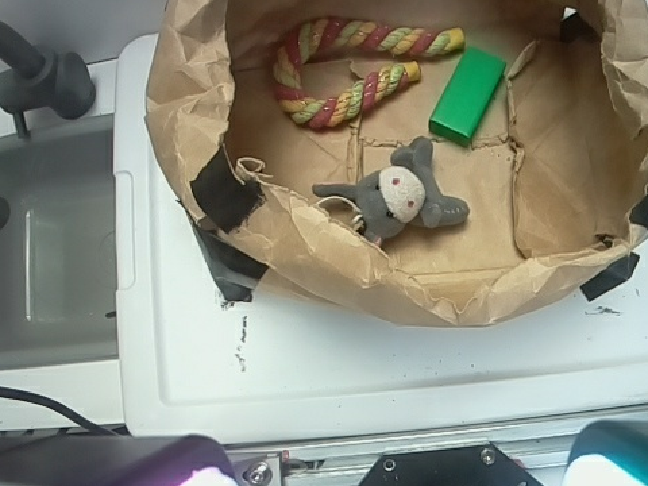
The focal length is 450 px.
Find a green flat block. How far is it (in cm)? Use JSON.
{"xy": [467, 95], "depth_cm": 28.5}
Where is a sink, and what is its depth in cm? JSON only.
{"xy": [38, 259], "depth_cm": 32.4}
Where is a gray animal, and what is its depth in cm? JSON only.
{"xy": [397, 199], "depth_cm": 25.1}
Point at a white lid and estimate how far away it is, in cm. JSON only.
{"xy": [421, 381], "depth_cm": 28.2}
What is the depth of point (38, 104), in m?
0.296
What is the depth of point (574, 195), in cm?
29.1
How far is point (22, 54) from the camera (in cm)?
26.3
